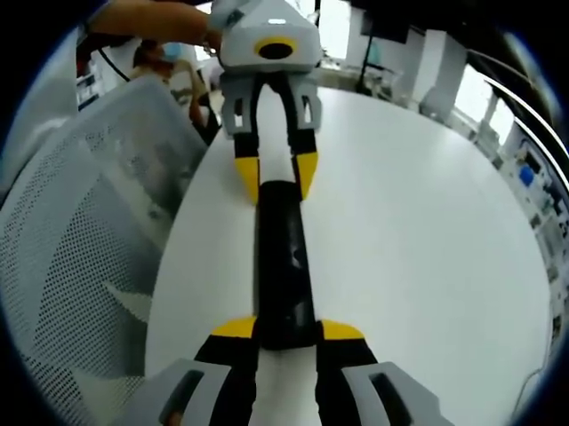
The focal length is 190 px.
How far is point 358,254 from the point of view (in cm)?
16.1

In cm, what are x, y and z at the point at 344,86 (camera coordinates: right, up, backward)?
(63.3, 156.0, -155.6)

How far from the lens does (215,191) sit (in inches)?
7.76

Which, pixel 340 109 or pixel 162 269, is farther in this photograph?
pixel 340 109

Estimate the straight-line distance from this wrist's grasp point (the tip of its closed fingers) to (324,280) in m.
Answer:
0.030

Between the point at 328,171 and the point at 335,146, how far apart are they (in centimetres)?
7.2

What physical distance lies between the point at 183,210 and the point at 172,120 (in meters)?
0.138

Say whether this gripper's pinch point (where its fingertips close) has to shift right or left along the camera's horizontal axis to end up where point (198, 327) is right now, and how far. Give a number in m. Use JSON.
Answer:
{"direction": "left", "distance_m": 0.078}

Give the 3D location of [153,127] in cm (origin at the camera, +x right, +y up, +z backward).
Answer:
(-17.2, 13.1, -17.1)

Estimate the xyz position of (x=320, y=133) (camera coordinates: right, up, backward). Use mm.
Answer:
(58, 162, -289)

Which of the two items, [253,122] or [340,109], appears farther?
[340,109]

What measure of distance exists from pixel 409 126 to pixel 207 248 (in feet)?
1.901

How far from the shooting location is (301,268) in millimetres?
134

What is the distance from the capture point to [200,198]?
0.191 metres

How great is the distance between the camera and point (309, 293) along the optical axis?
0.410 ft

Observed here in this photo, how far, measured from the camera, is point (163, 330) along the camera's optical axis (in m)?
0.111

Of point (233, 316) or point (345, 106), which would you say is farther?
point (345, 106)

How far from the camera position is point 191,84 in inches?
26.15

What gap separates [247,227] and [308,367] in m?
0.131

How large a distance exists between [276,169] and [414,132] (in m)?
0.432

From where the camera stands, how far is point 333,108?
382mm

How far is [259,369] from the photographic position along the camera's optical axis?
4.10 inches

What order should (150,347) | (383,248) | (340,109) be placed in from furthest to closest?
(340,109)
(383,248)
(150,347)

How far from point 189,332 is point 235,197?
0.139m

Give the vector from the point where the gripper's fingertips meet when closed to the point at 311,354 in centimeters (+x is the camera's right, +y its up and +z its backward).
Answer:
(0.6, -3.5, 1.6)

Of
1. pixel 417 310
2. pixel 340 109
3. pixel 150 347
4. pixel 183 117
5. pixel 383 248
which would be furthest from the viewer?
pixel 340 109

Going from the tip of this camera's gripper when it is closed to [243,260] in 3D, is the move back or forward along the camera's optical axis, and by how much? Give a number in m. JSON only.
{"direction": "forward", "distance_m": 0.026}
